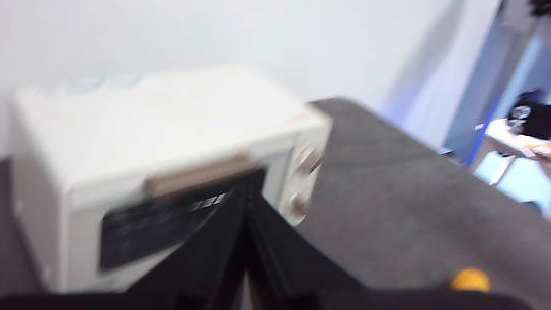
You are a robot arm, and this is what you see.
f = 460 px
From the wrist camera, does the oven located at x=157, y=160 show up left or right of the gripper?
A) right
B) left
Answer:
B
Project the fingertip-to-oven located at x=157, y=160 vector onto the approach axis: how long is it?
A) 90.5 cm
B) 151.2 cm
C) 32.4 cm
D) 54.2 cm
Answer:
C
